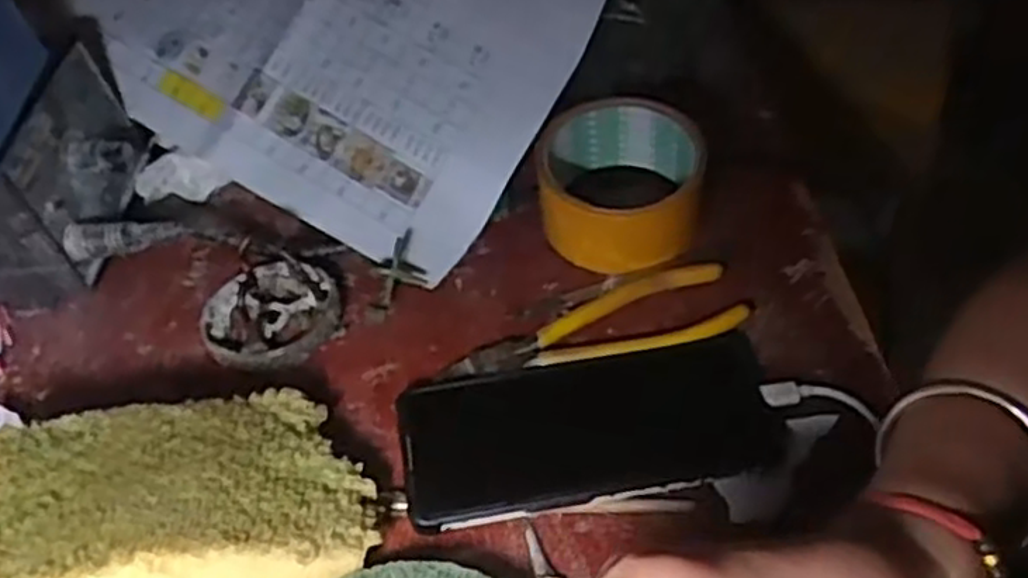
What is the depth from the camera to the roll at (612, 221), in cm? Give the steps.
Edge pixels: (620, 97), (620, 275)
Real size across the view ≈ 9.6 cm
Size in pixels = 275 - 97 = 178 px
Focal length ≈ 900 px
Depth = focal length * real size / size in pixels = 900 * 9.6 / 178 = 48.5 cm
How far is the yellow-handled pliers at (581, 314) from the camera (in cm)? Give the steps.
Edge pixels: (442, 370), (750, 308)
Real size across the view ≈ 15.7 cm
Size in pixels = sqrt((750 - 442)^2 + (370 - 308)^2) = 314 px
Depth = focal length * real size / size in pixels = 900 * 15.7 / 314 = 45.0 cm
